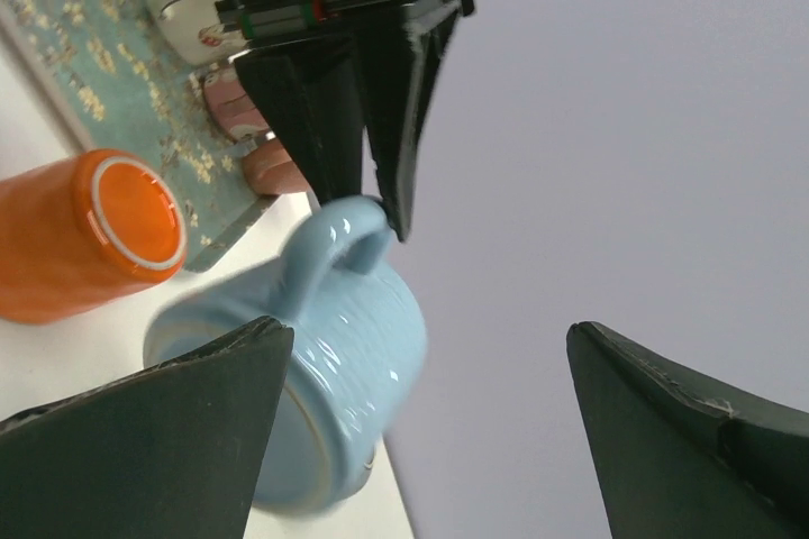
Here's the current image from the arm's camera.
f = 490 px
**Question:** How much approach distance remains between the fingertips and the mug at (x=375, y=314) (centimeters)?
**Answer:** About 2.5 cm, forward only.

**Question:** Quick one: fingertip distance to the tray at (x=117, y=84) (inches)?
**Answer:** Roughly 16.1 in.

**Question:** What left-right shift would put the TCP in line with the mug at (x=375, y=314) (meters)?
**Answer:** Probably 0.021 m to the left.

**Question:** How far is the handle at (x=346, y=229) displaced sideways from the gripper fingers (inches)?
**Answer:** Maybe 1.1 in to the left.

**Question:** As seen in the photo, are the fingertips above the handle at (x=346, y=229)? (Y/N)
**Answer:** N.

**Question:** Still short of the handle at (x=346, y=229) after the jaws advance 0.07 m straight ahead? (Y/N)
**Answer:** N

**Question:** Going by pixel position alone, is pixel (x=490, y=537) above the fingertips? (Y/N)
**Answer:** N.

